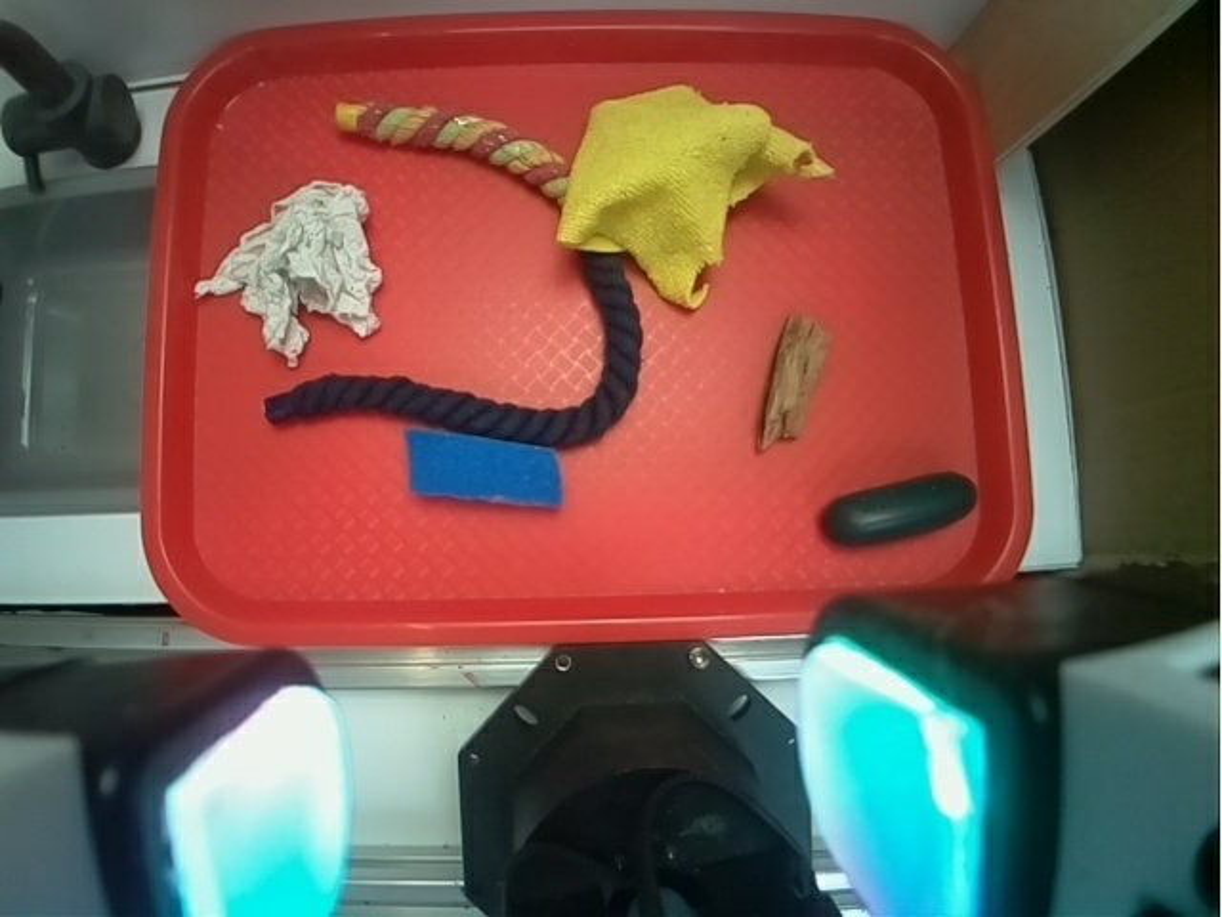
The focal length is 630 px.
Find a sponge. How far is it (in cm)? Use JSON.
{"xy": [485, 470], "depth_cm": 28.7}
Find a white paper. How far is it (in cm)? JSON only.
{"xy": [302, 264], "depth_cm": 28.1}
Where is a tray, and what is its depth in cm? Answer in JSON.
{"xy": [573, 574], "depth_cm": 29.7}
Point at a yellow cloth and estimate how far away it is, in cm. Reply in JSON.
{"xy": [678, 184], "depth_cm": 26.4}
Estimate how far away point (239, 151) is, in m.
0.305
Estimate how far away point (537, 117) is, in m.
0.310
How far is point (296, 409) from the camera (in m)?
0.290
